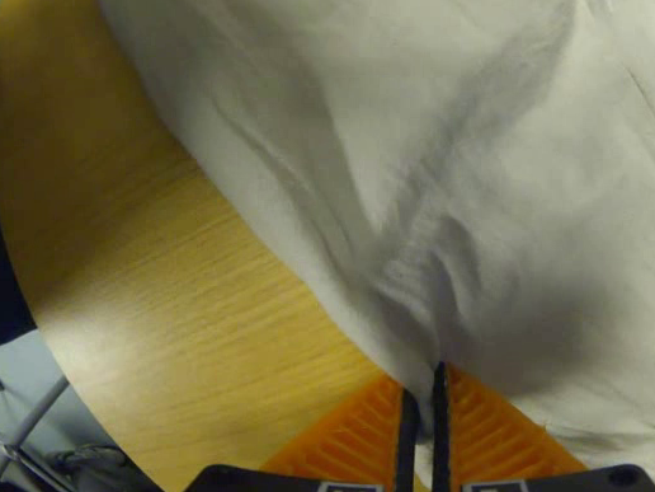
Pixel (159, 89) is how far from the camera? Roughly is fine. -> 137 millimeters
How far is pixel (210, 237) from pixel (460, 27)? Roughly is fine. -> 123 millimeters
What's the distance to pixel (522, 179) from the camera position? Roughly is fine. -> 122 millimeters
